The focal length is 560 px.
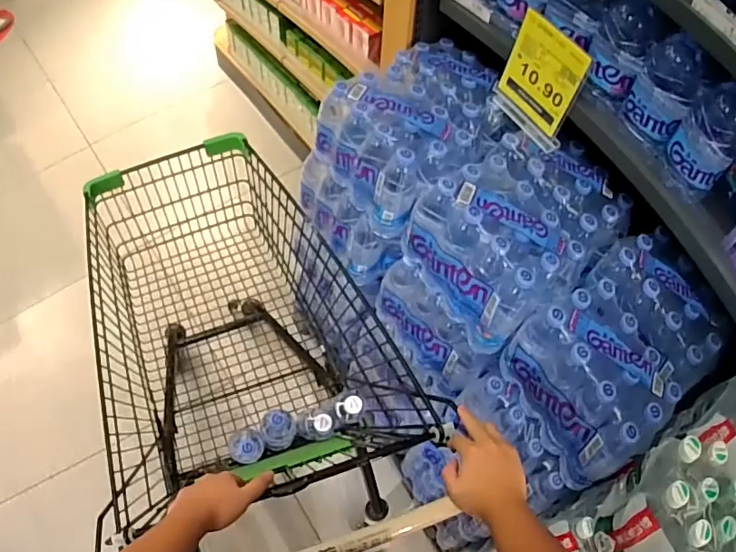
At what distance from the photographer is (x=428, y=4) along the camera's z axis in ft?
3.691

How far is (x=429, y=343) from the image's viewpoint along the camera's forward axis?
1096mm

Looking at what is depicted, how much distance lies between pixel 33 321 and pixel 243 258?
37.57 inches

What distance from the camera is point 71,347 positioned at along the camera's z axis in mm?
1683

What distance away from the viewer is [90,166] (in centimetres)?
204.9

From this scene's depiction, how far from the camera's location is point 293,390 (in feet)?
4.016

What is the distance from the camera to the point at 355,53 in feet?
4.720

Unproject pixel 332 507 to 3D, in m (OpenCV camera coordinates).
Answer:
(-0.076, 0.634, 1.457)

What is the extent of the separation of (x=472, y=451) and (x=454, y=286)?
1.249 feet

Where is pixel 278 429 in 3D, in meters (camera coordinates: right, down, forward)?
(-0.165, 0.288, 1.014)

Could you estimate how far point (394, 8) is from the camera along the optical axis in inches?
45.13

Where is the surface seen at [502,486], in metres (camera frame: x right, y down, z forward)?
(0.167, 0.226, 0.598)

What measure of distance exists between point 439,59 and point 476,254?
47.1 cm

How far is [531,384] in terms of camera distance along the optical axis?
0.900 meters

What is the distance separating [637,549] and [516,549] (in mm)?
327

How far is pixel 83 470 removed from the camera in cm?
146.6
